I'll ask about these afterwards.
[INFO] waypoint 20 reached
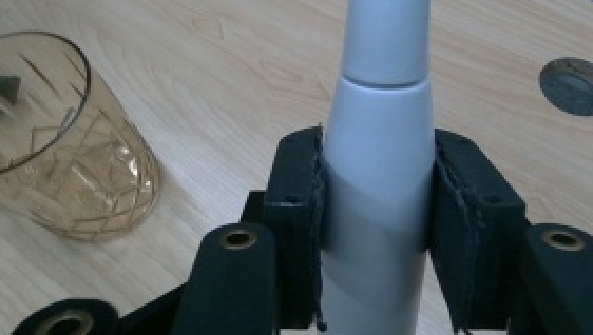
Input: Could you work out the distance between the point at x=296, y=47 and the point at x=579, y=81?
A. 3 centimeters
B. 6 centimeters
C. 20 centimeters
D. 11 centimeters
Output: C
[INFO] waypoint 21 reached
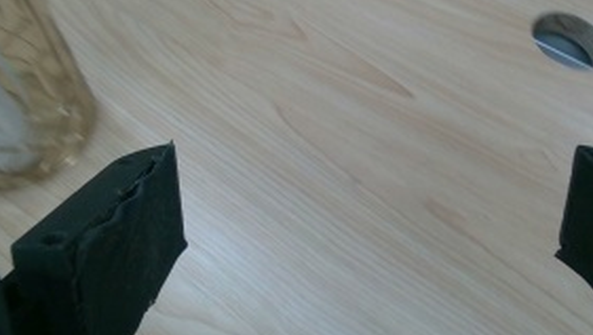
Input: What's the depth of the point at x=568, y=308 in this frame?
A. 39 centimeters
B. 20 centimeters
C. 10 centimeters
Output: B
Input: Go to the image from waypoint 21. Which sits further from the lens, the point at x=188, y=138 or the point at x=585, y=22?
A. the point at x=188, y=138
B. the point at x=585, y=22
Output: B
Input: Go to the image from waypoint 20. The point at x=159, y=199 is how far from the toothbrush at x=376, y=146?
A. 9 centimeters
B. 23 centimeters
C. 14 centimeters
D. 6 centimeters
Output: B
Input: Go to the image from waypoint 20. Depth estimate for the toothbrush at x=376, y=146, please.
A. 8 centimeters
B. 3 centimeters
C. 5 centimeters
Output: A
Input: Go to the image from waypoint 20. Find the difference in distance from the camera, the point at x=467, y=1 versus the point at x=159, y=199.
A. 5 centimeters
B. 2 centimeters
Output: A
